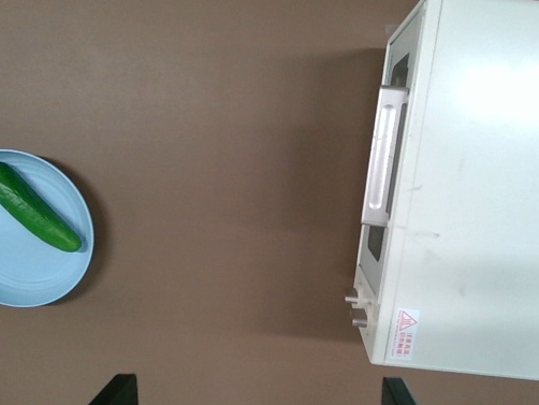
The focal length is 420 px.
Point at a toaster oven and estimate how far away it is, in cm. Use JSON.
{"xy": [493, 182], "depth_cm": 38.4}
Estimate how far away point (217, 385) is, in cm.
65.7
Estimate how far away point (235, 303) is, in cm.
62.9
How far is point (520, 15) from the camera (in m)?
0.35
